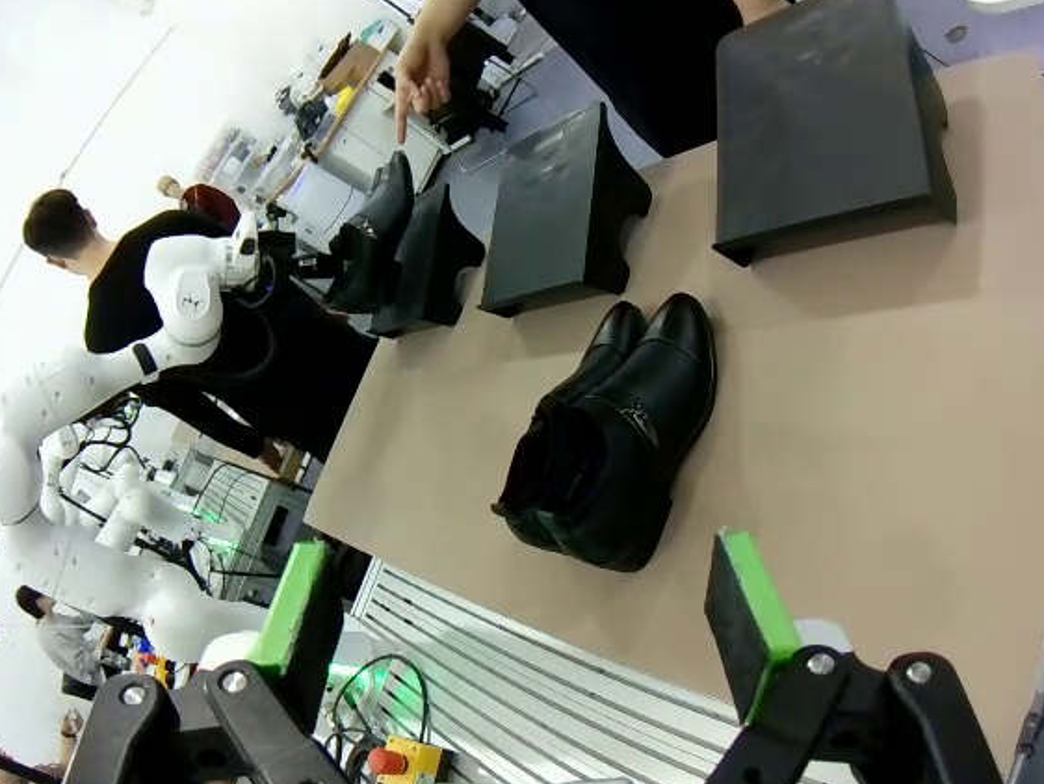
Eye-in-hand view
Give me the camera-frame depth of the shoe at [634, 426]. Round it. 55cm.
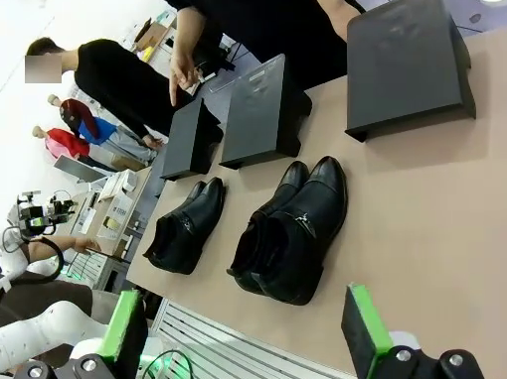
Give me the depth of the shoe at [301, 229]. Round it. 55cm.
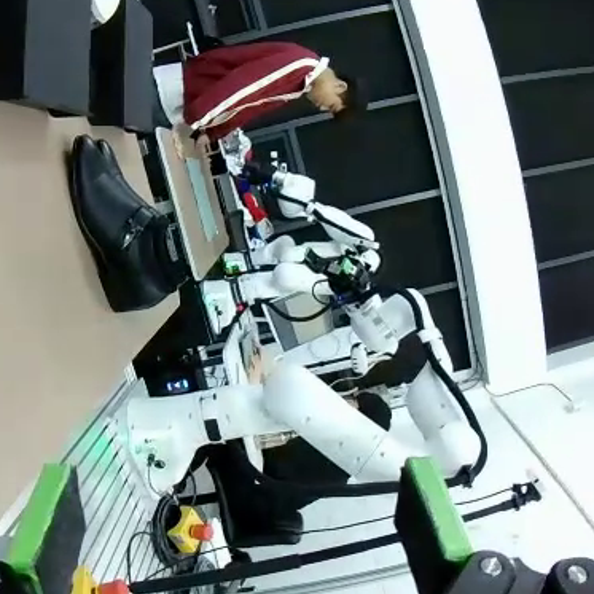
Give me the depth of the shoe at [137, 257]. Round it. 81cm.
